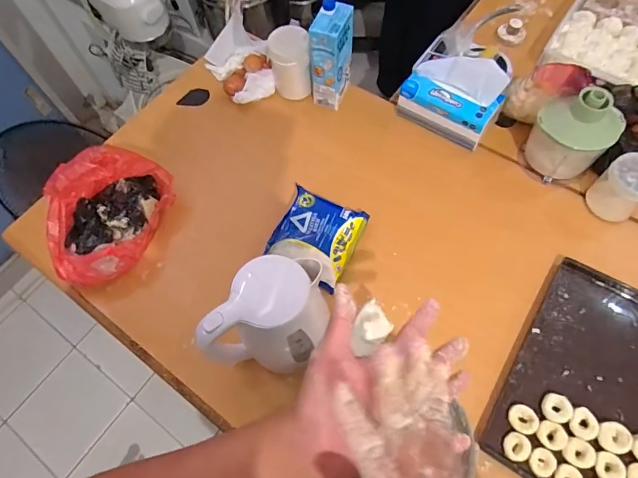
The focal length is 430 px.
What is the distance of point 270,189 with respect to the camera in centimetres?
95.7

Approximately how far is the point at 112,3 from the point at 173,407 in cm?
127.0

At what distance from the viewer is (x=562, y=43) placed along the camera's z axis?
93.2cm

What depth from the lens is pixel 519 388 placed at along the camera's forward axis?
2.187 ft

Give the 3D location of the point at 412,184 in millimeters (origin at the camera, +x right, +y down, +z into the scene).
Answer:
(214, -125, 977)

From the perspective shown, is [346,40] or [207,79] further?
[207,79]

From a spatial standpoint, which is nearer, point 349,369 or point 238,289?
point 349,369

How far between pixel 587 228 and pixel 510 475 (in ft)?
1.55

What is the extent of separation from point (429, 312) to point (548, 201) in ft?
2.01

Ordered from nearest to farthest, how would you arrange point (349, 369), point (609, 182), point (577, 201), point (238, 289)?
point (349, 369) < point (238, 289) < point (609, 182) < point (577, 201)

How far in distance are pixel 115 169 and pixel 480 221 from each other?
73.6cm

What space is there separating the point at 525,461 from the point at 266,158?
73.8 cm

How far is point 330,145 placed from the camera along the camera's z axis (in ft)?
3.20

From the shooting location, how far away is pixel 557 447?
0.63 m

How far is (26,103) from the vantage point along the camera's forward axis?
4.496ft

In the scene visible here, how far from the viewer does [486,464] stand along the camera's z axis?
0.63 meters

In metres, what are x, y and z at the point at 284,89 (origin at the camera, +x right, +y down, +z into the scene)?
(-0.076, -0.332, 0.941)

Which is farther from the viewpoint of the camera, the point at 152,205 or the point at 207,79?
the point at 207,79

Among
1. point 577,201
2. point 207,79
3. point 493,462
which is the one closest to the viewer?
point 493,462

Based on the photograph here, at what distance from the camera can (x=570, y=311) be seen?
28.37 inches

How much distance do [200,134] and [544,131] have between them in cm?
69.4

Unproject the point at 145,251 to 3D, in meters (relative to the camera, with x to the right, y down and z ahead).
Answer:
(-0.327, 0.024, 0.800)

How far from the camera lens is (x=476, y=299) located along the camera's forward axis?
3.018 feet
